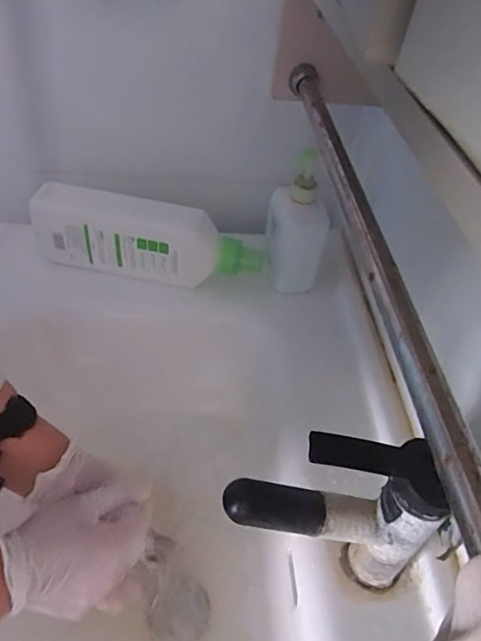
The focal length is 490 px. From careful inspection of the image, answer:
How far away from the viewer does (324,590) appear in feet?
1.320

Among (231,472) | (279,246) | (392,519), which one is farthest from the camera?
(279,246)

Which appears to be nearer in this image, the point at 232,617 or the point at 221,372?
the point at 232,617

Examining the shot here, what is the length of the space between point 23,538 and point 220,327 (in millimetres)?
333

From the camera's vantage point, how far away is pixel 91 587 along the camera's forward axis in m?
0.371

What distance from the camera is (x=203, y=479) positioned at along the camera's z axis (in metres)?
0.568

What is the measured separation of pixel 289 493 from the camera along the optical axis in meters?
0.318

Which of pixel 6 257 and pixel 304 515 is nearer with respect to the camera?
pixel 304 515

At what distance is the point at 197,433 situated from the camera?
23.22 inches

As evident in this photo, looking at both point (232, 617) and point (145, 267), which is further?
point (145, 267)

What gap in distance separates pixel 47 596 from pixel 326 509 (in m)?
0.225

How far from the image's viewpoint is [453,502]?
0.194 m

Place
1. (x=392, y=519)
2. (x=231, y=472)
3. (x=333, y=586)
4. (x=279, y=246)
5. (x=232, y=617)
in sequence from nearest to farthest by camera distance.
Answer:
(x=392, y=519) → (x=333, y=586) → (x=232, y=617) → (x=231, y=472) → (x=279, y=246)

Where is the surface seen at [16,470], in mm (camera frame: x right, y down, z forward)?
(-181, 120, 391)

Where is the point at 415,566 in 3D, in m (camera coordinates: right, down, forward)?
(0.147, 0.207, 0.408)

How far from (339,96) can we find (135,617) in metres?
0.558

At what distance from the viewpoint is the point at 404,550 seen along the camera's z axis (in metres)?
0.335

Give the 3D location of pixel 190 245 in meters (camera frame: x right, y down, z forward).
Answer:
(-0.059, -0.089, 0.576)

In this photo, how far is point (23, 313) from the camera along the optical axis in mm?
630

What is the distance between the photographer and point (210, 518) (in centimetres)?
54.6

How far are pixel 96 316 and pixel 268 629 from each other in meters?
0.406

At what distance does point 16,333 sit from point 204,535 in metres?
0.342

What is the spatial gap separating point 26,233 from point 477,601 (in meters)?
0.647
